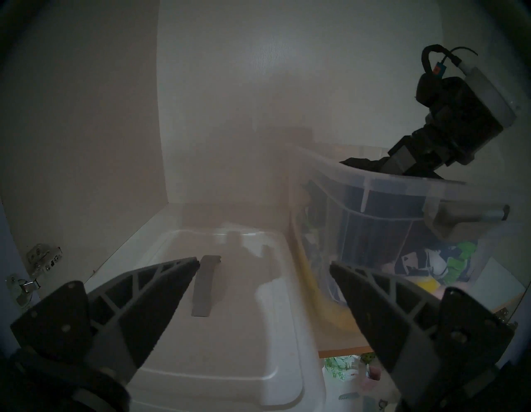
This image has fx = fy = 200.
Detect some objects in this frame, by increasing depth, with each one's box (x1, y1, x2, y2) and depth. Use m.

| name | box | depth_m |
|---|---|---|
| white plastic tray | [86, 210, 325, 412] | 0.226 |
| gray strip | [191, 255, 221, 317] | 0.272 |

